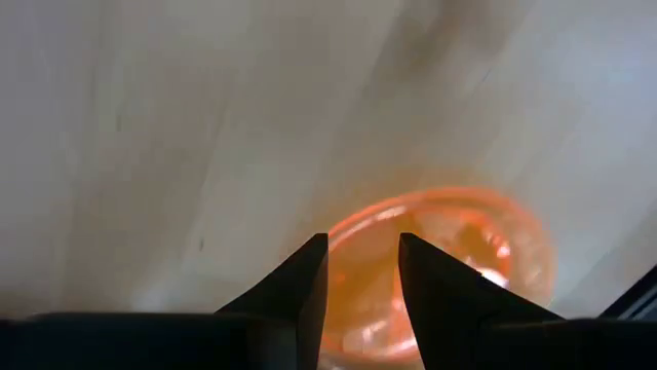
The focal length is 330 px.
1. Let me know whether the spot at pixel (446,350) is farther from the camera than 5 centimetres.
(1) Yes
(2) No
1
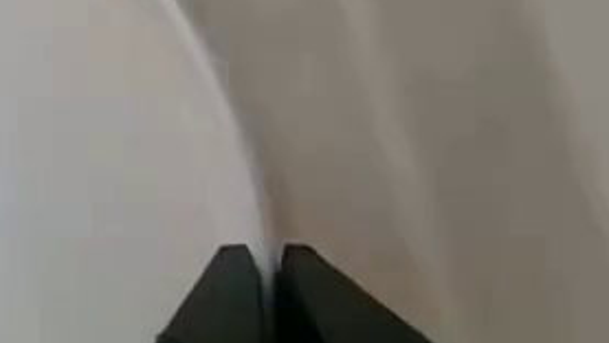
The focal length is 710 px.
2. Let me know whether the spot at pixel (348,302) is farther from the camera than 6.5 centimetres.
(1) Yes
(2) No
1
